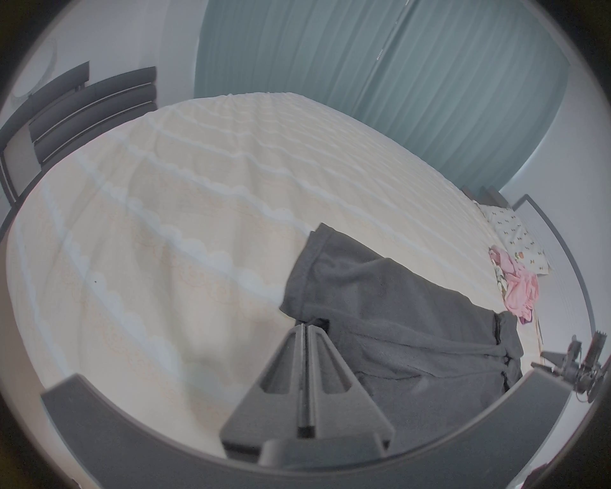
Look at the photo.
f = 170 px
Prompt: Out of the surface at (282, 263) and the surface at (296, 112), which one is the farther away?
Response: The surface at (296, 112)

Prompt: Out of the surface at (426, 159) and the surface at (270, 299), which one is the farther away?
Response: The surface at (426, 159)

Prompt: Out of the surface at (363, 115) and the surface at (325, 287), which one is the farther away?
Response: The surface at (363, 115)

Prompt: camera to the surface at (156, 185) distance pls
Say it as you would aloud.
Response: Fourteen centimetres

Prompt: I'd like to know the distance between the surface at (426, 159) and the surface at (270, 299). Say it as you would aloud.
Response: One hundred sixty-eight centimetres

